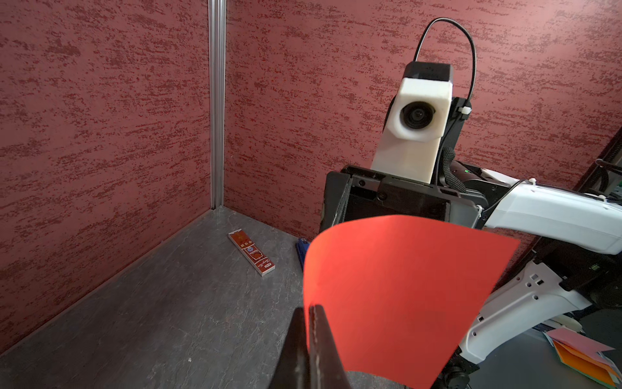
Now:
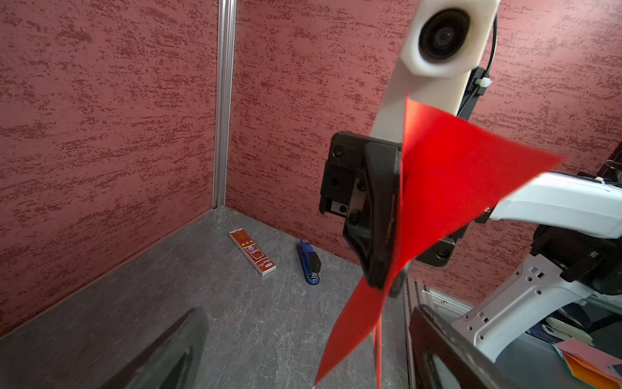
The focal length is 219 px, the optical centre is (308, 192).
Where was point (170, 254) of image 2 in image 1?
[171, 258]
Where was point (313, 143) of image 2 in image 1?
[308, 143]
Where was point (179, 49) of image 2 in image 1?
[170, 53]
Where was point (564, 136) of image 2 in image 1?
[557, 133]
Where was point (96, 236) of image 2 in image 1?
[97, 245]
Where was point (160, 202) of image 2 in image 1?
[159, 207]
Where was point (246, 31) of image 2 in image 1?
[237, 31]
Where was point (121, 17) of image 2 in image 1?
[108, 27]
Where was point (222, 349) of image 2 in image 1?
[224, 350]
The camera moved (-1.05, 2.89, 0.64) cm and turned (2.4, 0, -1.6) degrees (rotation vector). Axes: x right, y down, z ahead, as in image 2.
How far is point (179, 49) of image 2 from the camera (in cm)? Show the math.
Same point in image 1: (170, 53)
Lens distortion: small, but non-square pixels can throw off triangulation
Depth ≈ 54.5 cm
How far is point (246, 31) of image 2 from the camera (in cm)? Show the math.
Same point in image 1: (237, 31)
Lens distortion: small, but non-square pixels can throw off triangulation
Depth ≈ 65.2 cm
